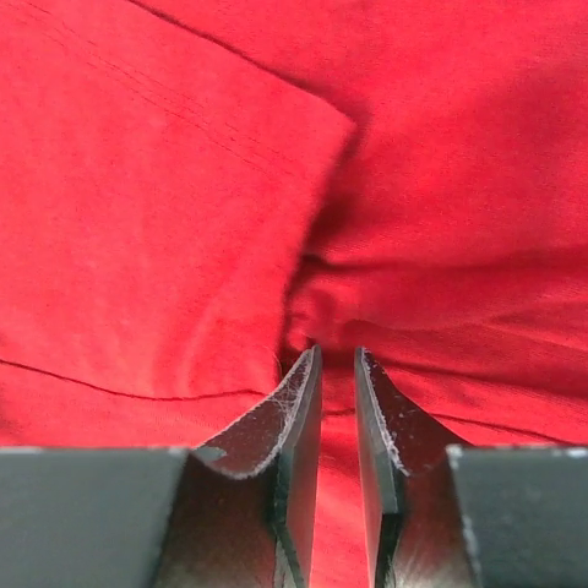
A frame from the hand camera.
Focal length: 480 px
(1) Does the red cloth located at (483, 192) lie left or right of the jaws? Reply in plain English.
Solution: Relative to the gripper, the red cloth located at (483, 192) is on the right.
(2) Is the red cloth located at (483, 192) beyond where the jaws end up after a 5 centimeters advance along their pointing direction?
Solution: No
